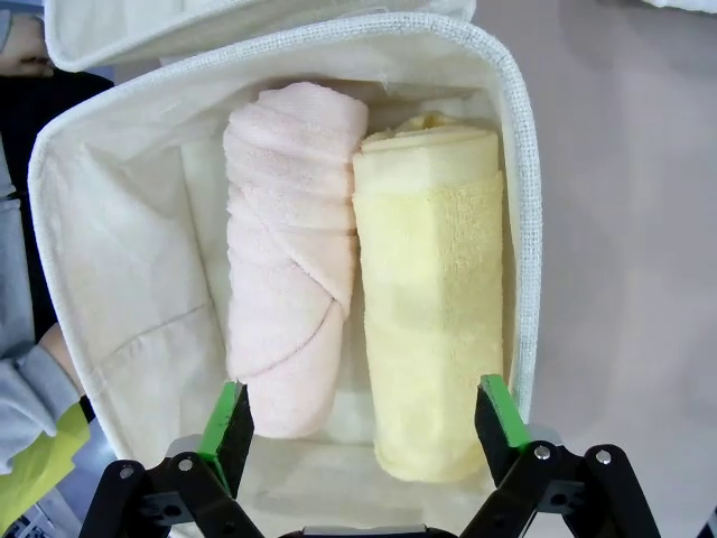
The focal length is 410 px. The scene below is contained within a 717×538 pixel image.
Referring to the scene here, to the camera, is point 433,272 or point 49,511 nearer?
point 433,272

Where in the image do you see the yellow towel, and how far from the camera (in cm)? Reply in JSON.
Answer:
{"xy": [433, 314], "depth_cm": 19.1}

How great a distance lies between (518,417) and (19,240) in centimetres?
47.1

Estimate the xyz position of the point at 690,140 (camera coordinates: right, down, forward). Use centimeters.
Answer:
(22.9, -9.3, 20.1)

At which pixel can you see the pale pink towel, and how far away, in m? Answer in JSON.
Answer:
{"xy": [286, 246], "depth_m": 0.206}

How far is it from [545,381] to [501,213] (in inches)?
6.43

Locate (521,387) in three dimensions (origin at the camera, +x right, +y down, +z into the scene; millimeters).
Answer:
(60, 41, 137)

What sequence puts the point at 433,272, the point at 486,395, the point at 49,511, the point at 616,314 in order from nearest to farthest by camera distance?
the point at 486,395
the point at 433,272
the point at 616,314
the point at 49,511

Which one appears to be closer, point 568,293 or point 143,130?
point 143,130

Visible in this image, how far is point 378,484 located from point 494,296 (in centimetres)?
18.4

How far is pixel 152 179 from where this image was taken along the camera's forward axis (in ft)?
0.754

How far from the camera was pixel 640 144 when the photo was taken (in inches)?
8.35

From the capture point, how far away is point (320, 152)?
19.6cm

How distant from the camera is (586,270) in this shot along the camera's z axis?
0.809 feet

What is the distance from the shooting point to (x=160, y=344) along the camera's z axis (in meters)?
0.244

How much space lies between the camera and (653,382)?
260 mm

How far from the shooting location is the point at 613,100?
8.18 inches

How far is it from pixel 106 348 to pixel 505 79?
0.229 meters

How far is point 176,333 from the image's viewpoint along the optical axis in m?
0.258
